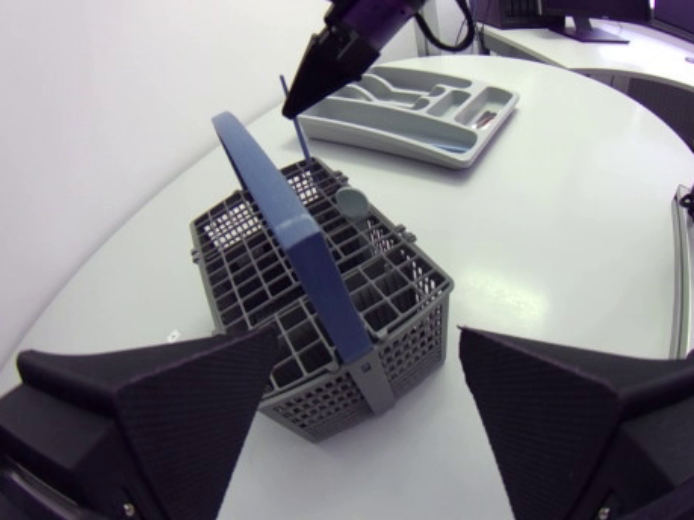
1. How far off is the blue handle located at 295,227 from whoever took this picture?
I'd say 0.134 metres.
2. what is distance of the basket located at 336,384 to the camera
Its depth is about 0.201 metres.
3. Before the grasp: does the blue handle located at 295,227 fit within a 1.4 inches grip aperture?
yes
